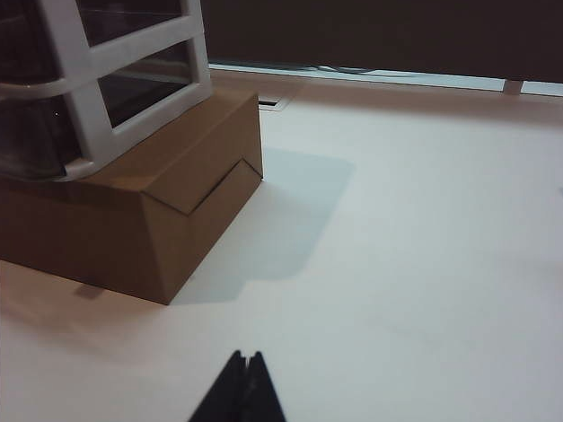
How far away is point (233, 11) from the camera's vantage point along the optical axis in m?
0.629

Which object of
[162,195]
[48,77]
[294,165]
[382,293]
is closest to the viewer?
[48,77]

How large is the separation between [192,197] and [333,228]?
0.122m

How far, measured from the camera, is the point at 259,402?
3.17 inches

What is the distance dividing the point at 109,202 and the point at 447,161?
336 millimetres

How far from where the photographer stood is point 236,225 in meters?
0.348

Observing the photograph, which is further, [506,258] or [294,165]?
[294,165]

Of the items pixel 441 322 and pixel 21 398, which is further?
pixel 441 322

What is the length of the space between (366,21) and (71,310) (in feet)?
1.688

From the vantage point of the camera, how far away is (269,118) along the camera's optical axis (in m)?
0.532

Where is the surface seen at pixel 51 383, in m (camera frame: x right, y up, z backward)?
(-0.130, -0.098, -0.233)

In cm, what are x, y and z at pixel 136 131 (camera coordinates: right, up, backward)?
(-9.7, 5.3, -27.4)

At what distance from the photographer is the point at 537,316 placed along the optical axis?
26.2cm

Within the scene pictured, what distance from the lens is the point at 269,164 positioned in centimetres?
43.2

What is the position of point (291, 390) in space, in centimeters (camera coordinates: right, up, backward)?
(0.5, -9.9, -22.6)

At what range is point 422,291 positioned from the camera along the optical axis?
282 millimetres

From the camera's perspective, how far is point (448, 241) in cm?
32.4

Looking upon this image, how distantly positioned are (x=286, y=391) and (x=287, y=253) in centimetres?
11.3

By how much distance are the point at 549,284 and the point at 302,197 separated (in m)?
0.204

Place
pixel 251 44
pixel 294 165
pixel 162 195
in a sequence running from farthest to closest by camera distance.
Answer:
pixel 251 44, pixel 294 165, pixel 162 195

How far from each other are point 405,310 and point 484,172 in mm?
211

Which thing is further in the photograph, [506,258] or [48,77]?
[506,258]

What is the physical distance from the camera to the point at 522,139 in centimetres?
46.4
